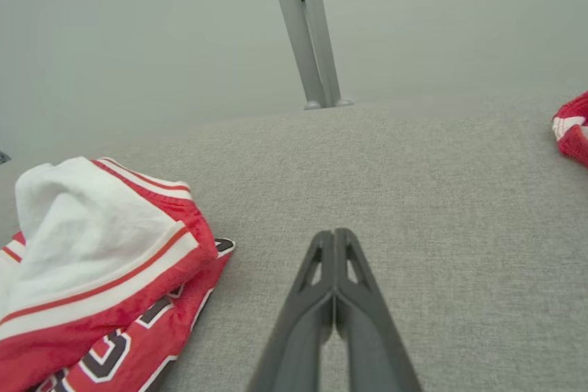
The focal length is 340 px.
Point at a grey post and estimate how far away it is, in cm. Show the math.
Pixel: (308, 32)
Opposite edges: (289, 38), (327, 28)
Apparent span = sqrt((327 - 289)**2 + (38 - 28)**2) = 39 px
Physical span ~ 7.6 cm
Depth = focal length * physical span / apparent span = 340 * 7.6 / 39 = 66.3 cm
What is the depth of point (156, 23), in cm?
66.7
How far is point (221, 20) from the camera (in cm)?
64.1
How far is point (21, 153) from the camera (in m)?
1.003
